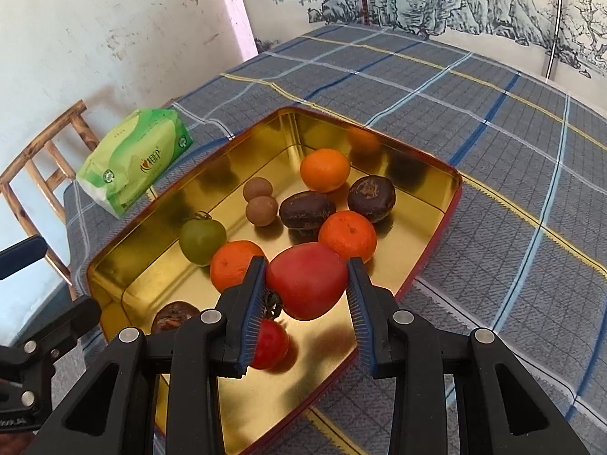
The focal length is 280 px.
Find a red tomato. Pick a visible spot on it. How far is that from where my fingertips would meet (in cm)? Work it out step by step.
Where the fingertips would meet: at (307, 268), depth ~ 12.9 cm
Red tomato: at (310, 277), depth ~ 9.9 cm
Forward = object depth - fingertip depth = 9.9 - 12.9 = -3.0 cm
Right of the fingertips ~ 0.1 cm
Down from the fingertips ~ -0.5 cm
Total distance = sqrt(forward**2 + right**2 + down**2) = sqrt((-3.0)**2 + 0.1**2 + (-0.5)**2) = 3.0 cm
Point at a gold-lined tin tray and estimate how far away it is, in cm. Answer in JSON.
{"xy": [142, 271], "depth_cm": 20.8}
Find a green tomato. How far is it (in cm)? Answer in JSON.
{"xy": [202, 236], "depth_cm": 19.0}
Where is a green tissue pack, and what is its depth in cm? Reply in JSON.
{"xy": [139, 149], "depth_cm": 26.3}
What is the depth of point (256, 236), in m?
0.222
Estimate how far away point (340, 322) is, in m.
0.165
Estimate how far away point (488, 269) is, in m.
0.165
